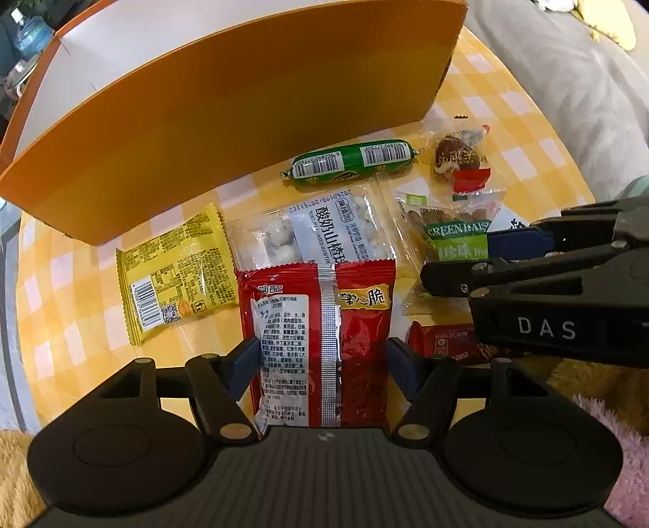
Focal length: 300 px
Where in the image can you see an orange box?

x=227, y=121

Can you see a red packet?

Yep

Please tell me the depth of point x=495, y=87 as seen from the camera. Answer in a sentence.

The camera sees point x=495, y=87 at a depth of 22.9 cm.

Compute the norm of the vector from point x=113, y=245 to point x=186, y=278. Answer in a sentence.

The estimated distance from point x=186, y=278 to point x=113, y=245 is 8.3 cm.

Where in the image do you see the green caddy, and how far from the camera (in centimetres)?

I can't tell, because I don't see any green caddy.

